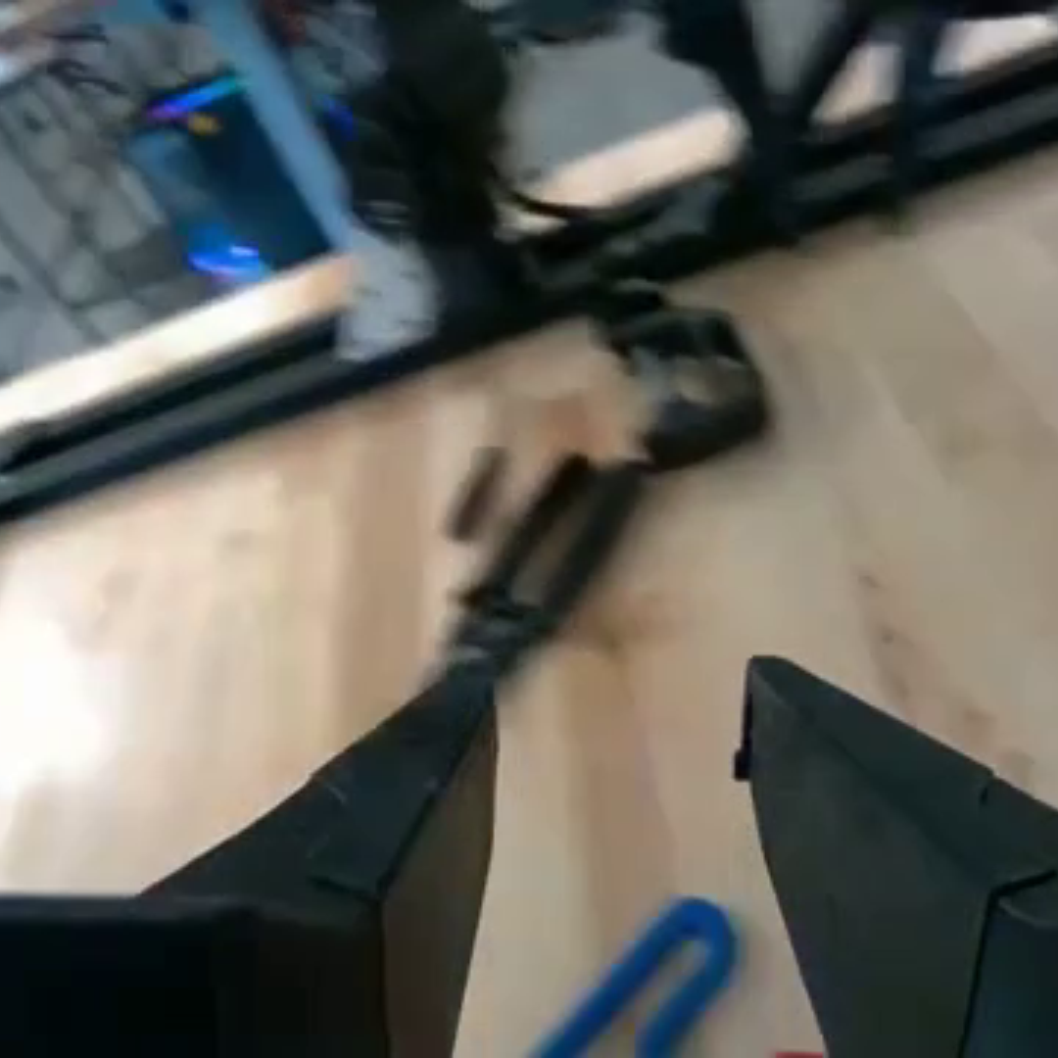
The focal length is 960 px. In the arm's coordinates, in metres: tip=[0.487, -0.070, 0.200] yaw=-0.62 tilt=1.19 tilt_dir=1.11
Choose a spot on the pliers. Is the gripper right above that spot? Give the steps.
Pliers: at (548, 551)
Going straight down, the gripper lands: below the image
Gap right in the image ≈ -0.080 m
Gap up in the image ≈ 0.223 m
Image right, in the arm's axes = (cos(yaw), sin(yaw)) = (cos(-0.62), sin(-0.62)) = (0.814, -0.581)
Image up, in the arm's axes = (-sin(yaw), cos(yaw)) = (0.581, 0.814)
Move = gap right * image right + gap up * image up = -0.080 * (0.814, -0.581) + 0.223 * (0.581, 0.814) = (0.064, 0.228) m
Target = tip + move = (0.487, -0.070) + (0.064, 0.228) = (0.551, 0.158) m
Distance to move = sqrt(0.064^2 + 0.228^2) = 0.237 m
Lined up (within 0.02 m)? 0.237 >= 0.02, so no
